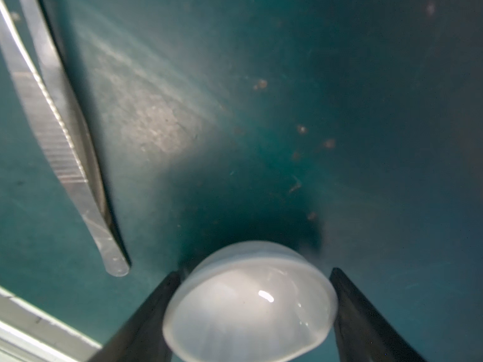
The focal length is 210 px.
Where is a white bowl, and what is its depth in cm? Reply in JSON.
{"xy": [252, 310], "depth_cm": 9.5}
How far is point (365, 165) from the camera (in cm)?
8.7
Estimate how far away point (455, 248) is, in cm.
10.7
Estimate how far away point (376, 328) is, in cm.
6.3
